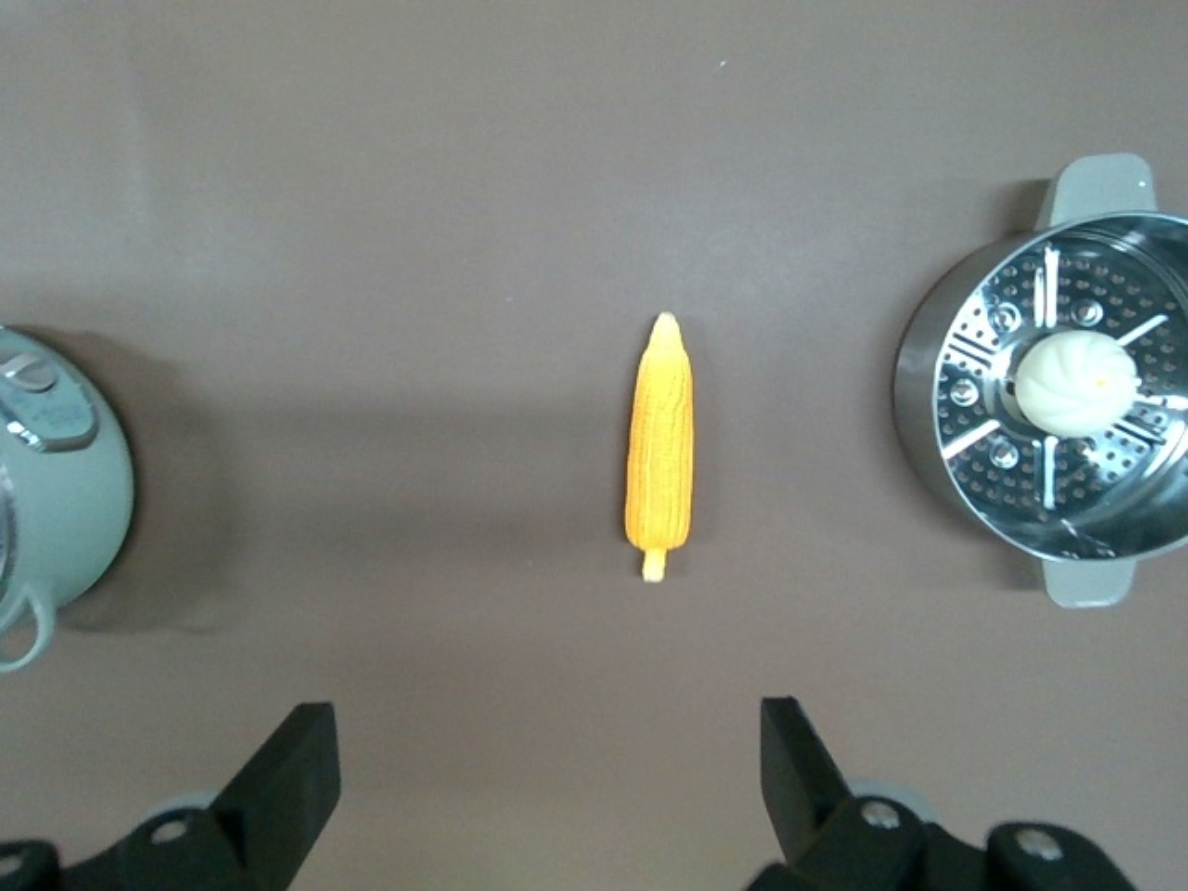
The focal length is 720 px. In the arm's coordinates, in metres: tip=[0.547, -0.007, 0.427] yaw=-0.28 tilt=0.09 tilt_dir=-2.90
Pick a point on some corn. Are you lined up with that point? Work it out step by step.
Corn: at (658, 509)
Where the gripper would land: (619, 439)
Gap right in the picture ≈ 0.031 m
Gap up in the picture ≈ -0.045 m
Picture right, in the arm's axes = (cos(yaw), sin(yaw)) = (cos(-0.28), sin(-0.28)) = (0.961, -0.276)
Picture up, in the arm's axes = (-sin(yaw), cos(yaw)) = (0.276, 0.961)
Move = gap right × picture right + gap up × picture up = 0.031 × (0.961, -0.276) + (-0.045) × (0.276, 0.961) = (0.017, -0.052) m
Goal = tip + move = (0.547, -0.007) + (0.017, -0.052) = (0.564, -0.059) m
Distance to move = √(0.017² + (-0.052)²) = 0.055 m
Lined up (within 0.02 m)? 0.055 ≥ 0.02, so no
